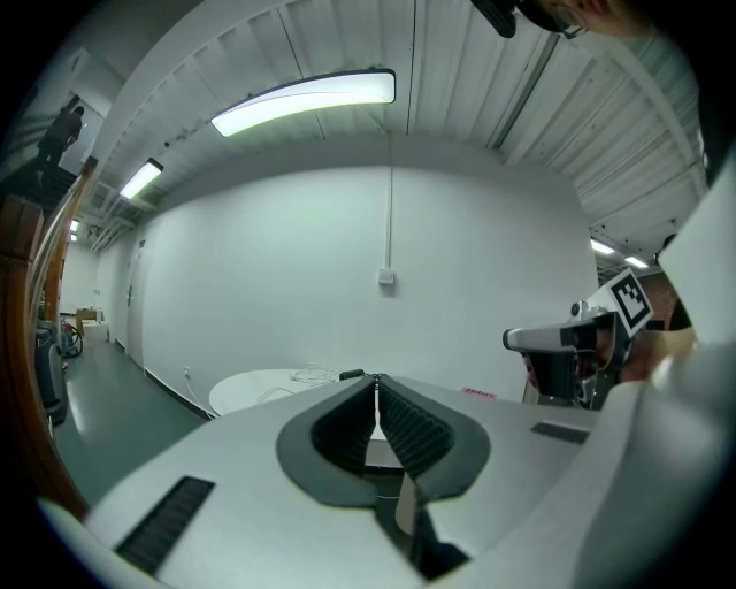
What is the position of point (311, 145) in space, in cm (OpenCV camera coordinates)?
(-52.1, -130.3, 120.9)

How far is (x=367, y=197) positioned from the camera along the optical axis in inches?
42.98

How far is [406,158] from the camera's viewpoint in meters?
1.112

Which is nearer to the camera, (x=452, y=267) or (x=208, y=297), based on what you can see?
(x=452, y=267)

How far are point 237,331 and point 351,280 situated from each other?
91.2 cm

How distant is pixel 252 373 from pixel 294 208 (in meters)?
1.098

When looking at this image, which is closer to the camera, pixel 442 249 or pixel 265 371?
pixel 265 371

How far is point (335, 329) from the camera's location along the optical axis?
1.003m

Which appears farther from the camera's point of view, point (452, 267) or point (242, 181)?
point (242, 181)

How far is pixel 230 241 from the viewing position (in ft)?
3.781

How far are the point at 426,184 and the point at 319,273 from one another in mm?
956

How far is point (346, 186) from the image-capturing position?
1116 millimetres

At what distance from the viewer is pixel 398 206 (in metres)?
1.066

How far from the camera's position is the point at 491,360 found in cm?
90.6

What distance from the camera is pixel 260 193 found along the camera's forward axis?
3.882 ft

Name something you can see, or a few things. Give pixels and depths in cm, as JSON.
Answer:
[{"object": "distant table", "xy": [259, 390], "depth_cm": 61.2}]

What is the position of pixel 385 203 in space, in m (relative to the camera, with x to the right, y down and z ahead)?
(0.102, -0.602, 1.075)

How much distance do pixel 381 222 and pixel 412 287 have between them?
45.6cm
